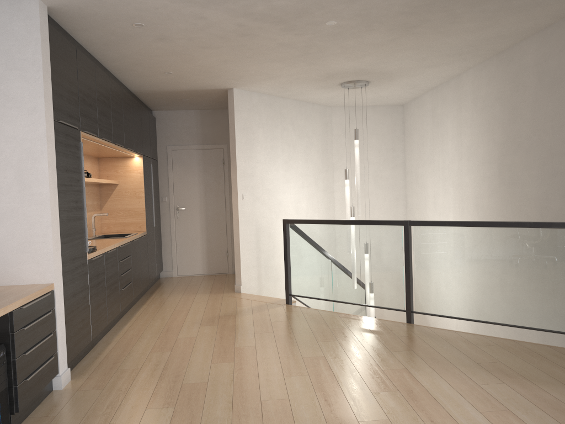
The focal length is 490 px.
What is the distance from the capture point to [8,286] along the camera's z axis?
3.35 m

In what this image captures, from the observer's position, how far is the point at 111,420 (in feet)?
9.59

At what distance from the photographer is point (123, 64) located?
506 centimetres

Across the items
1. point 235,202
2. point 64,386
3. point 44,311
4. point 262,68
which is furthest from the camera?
point 235,202

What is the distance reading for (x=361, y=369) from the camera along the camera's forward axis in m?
3.60

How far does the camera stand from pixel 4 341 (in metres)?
2.78

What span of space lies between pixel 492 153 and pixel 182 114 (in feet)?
15.7

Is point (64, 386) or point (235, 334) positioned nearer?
point (64, 386)

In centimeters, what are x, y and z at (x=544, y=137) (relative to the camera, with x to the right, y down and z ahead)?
(239, -68, 446)

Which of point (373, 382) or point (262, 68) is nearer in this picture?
point (373, 382)

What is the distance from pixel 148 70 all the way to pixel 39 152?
2307 millimetres

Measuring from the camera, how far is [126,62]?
4.98 meters

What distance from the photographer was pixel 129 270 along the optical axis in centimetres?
560

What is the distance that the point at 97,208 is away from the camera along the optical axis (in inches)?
257

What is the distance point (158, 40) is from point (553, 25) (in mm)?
3461

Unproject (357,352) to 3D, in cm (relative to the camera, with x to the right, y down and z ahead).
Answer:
(61, 114, 397)

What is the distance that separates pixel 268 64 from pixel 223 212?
3.30 metres

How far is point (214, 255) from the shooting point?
805 centimetres

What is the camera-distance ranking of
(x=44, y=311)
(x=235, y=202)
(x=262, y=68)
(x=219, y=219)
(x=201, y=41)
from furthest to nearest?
1. (x=219, y=219)
2. (x=235, y=202)
3. (x=262, y=68)
4. (x=201, y=41)
5. (x=44, y=311)

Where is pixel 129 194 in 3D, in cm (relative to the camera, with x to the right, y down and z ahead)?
(-209, -25, 670)

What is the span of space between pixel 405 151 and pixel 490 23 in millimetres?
4077

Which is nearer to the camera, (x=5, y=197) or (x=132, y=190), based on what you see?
(x=5, y=197)

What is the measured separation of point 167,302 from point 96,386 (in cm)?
262
